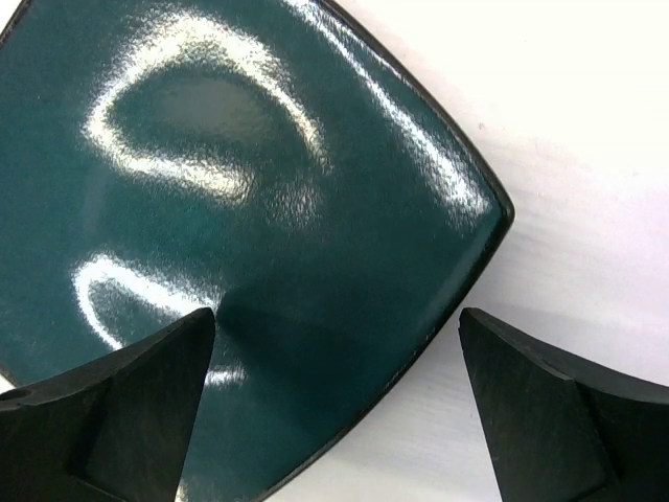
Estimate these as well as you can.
- Teleop check — nudging the hand 2 centimetres forward, would it still be short of the teal plate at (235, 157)? Write 1 for yes and 0 for no.
- 1
- Quick one: lateral offset from the jaws to the teal plate? Round it.
- 3 centimetres left
